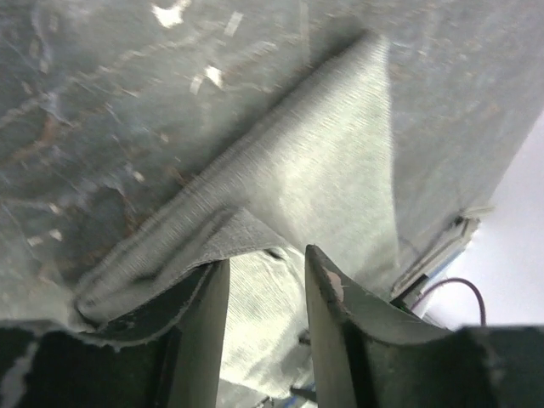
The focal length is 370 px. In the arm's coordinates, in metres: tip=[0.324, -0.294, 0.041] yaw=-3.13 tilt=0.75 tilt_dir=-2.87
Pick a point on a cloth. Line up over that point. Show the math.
Cloth: pixel (292, 191)
Going straight down, the gripper lands at: (261, 247)
Offset right in the picture ≈ 0.034 m
Offset up in the picture ≈ 0.002 m
Picture right, in the arm's axes = (cos(yaw), sin(yaw)) = (cos(-3.13), sin(-3.13)) = (-1.000, -0.012)
Picture up, in the arm's axes = (-sin(yaw), cos(yaw)) = (0.012, -1.000)
Move = offset right × picture right + offset up × picture up = 0.034 × (-1.000, -0.012) + 0.002 × (0.012, -1.000) = (-0.034, -0.002) m
New position = tip + move = (0.324, -0.294) + (-0.034, -0.002) = (0.290, -0.296) m
Length of the move = √((-0.034)² + (-0.002)²) = 0.034 m
Already lined up (within 0.02 m)? 0.034 ≥ 0.02, so no
